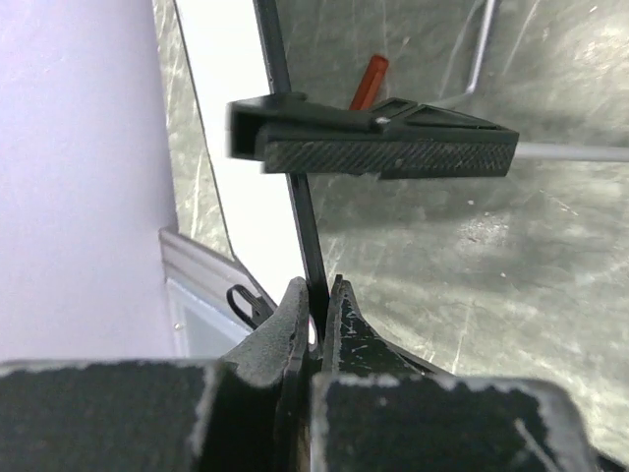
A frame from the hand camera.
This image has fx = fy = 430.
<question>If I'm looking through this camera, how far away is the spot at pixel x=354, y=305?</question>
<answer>11.3 cm</answer>
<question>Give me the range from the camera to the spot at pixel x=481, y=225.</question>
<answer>23.4 cm</answer>
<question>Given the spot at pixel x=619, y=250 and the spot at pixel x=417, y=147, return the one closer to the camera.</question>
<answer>The spot at pixel x=417, y=147</answer>
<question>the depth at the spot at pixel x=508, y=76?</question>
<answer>20.3 cm</answer>
